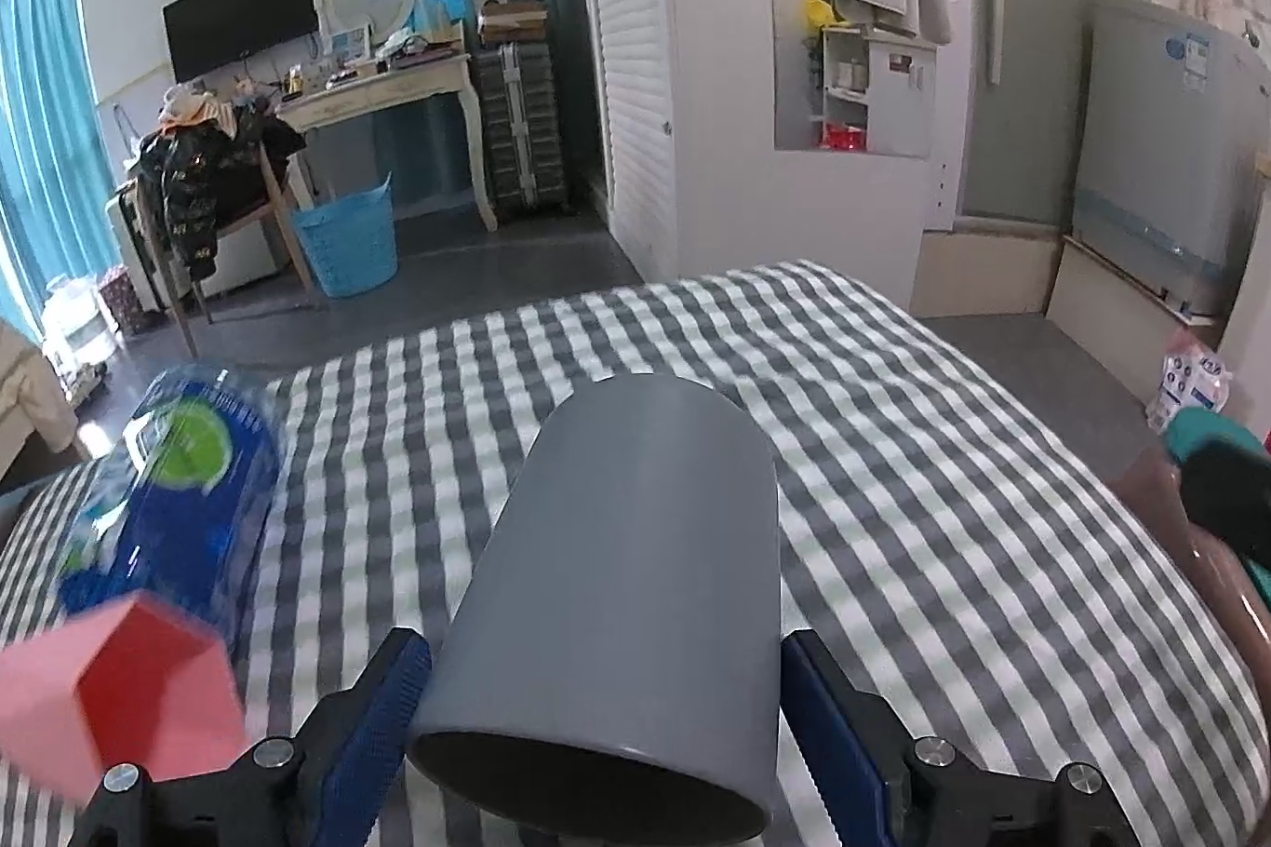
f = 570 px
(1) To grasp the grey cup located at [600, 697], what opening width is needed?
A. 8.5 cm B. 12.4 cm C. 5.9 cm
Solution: C. 5.9 cm
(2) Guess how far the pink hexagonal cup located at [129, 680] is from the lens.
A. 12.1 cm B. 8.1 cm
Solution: A. 12.1 cm
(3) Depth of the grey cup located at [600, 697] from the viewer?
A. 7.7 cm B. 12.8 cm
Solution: A. 7.7 cm
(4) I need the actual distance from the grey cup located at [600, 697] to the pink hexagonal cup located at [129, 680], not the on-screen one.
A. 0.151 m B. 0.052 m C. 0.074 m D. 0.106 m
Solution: A. 0.151 m
